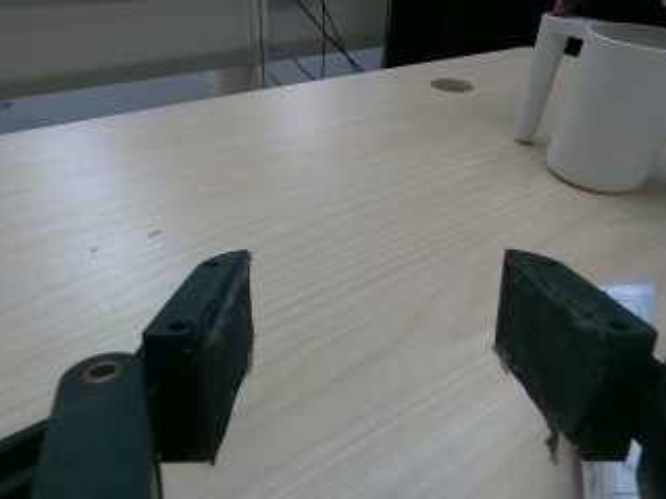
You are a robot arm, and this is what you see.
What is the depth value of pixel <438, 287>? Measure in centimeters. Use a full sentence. Pixel <438, 287> sits 23.1 centimeters from the camera.
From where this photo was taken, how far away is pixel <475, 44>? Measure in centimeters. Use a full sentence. The camera is separated from pixel <475, 44> by 129.5 centimeters.
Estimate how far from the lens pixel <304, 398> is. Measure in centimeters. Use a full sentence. The distance from the camera to pixel <304, 398> is 17.8 centimeters.
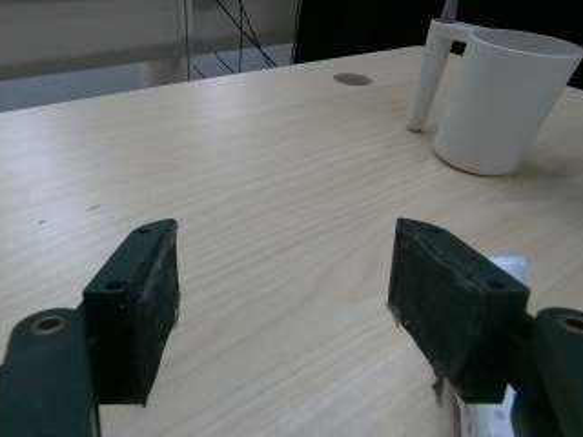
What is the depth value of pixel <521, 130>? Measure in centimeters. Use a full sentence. Pixel <521, 130> sits 31.2 centimeters from the camera.
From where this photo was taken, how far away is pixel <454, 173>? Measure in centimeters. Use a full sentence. The camera is separated from pixel <454, 173> by 33.8 centimeters.
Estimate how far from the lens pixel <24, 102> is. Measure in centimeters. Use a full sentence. The distance from the camera to pixel <24, 102> is 180.4 centimeters.
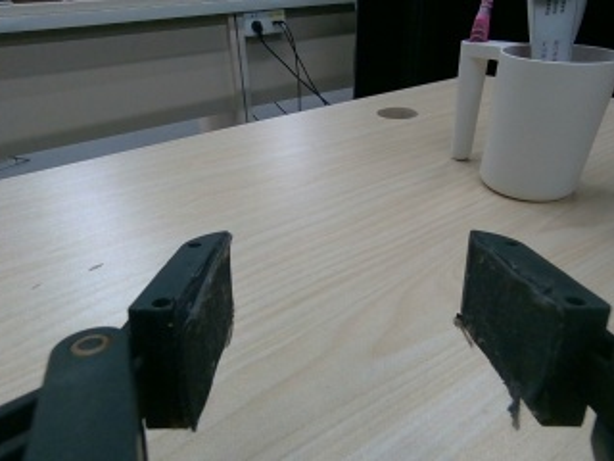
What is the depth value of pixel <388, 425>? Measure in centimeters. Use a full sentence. Pixel <388, 425> sits 15.8 centimeters from the camera.
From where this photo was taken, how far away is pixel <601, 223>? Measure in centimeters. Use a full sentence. The camera is separated from pixel <601, 223> by 27.0 centimeters.
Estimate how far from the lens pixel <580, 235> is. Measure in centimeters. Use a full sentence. The distance from the camera to pixel <580, 235> is 25.9 centimeters.
